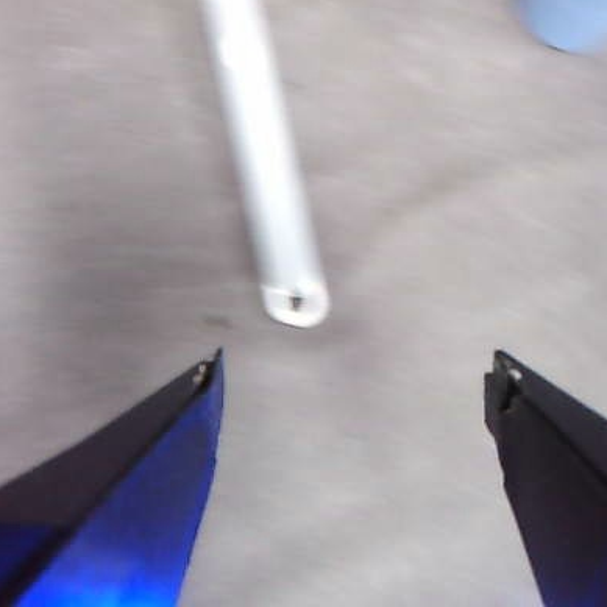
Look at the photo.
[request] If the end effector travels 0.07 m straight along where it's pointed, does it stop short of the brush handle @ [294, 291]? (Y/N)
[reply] Y
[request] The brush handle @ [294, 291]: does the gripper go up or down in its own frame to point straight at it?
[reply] down
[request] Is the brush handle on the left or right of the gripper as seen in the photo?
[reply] left
